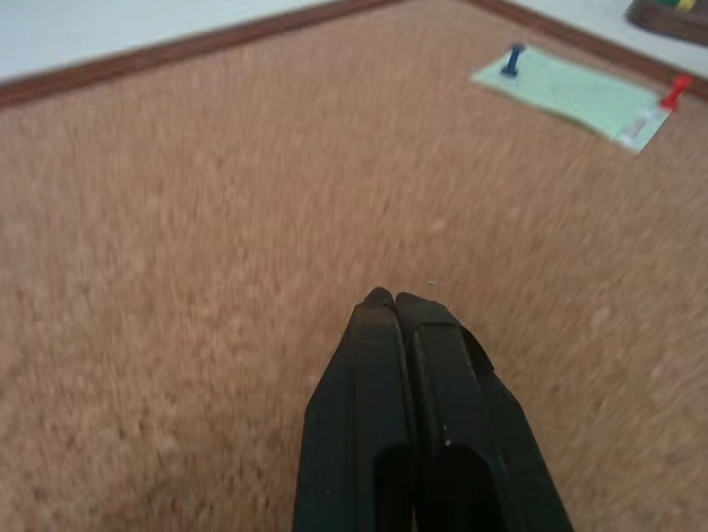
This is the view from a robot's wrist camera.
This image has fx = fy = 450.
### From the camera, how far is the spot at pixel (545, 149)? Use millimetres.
158 mm.

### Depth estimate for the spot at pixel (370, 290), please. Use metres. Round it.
0.11 m.

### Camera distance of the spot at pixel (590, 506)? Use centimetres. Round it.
8 cm.

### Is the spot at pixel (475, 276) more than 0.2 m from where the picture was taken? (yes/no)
No.

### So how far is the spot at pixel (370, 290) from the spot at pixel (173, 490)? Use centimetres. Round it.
6 cm.

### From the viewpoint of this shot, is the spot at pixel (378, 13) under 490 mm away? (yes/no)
Yes.

